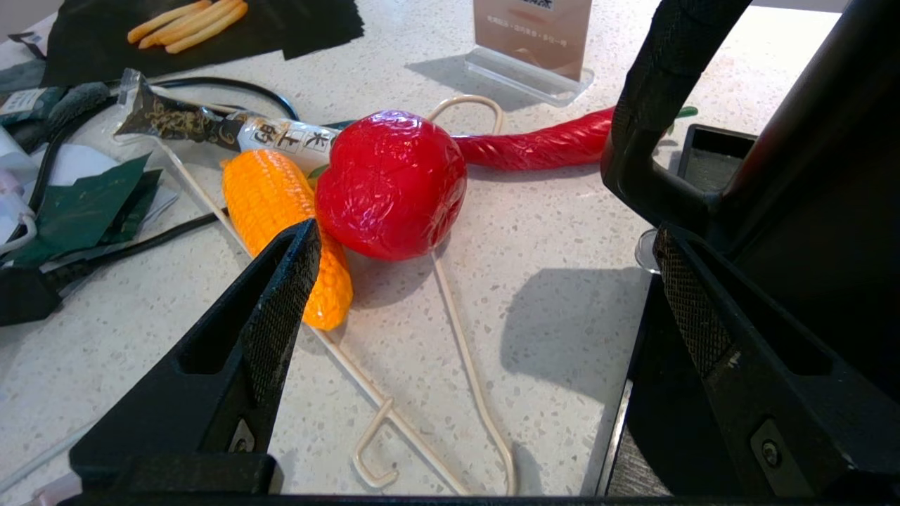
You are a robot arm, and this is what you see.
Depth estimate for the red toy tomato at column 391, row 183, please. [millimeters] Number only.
210

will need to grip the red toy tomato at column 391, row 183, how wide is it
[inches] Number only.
2.7

